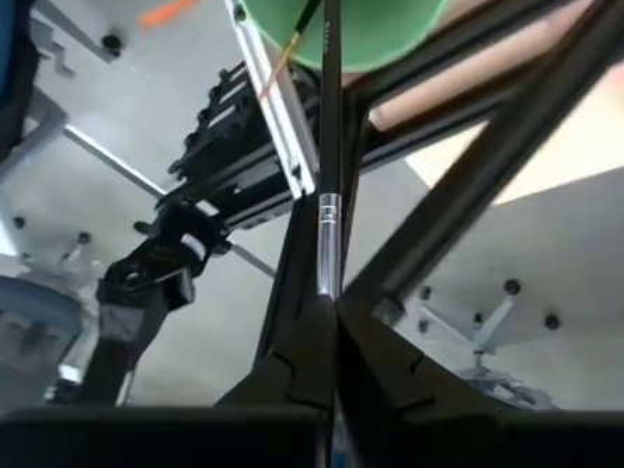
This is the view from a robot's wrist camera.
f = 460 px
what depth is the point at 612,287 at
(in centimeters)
192.6 cm.
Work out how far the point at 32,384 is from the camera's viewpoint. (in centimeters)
250.7 cm.
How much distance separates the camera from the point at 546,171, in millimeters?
398 mm.
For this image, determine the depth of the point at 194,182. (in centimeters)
49.0 cm.
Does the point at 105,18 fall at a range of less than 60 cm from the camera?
No.
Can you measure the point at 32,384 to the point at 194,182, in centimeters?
265.5 cm.
